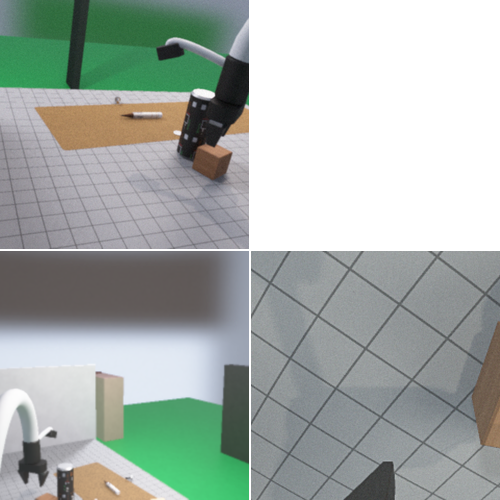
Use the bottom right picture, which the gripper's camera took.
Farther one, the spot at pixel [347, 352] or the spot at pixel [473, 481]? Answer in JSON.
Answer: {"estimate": "spot at pixel [473, 481]"}
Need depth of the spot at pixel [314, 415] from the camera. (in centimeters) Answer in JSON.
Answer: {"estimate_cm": 24.5}
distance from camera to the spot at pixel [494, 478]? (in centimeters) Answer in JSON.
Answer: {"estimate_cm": 25.4}
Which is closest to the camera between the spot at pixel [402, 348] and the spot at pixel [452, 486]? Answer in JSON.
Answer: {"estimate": "spot at pixel [402, 348]"}
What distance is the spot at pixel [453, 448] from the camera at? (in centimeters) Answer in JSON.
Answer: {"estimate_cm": 24.5}
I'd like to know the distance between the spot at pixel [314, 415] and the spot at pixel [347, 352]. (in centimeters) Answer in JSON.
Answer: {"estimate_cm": 4.8}
